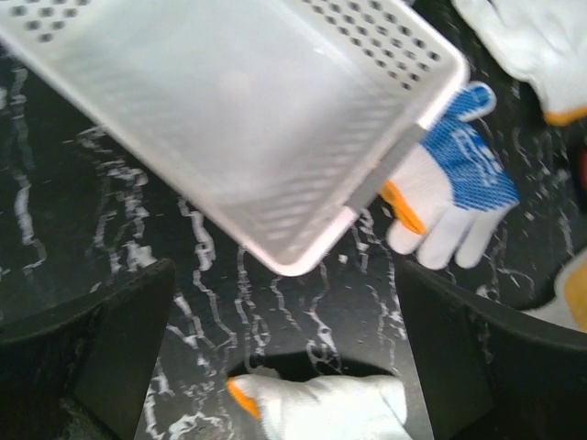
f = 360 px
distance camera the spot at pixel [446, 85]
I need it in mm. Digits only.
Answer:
258
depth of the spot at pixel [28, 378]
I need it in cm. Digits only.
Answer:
6.6
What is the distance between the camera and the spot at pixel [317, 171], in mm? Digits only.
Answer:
326
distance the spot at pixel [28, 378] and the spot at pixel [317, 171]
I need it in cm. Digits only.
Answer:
28.1
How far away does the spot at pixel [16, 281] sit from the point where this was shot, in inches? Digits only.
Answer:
11.8
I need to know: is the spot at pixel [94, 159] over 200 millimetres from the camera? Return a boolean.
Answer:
true
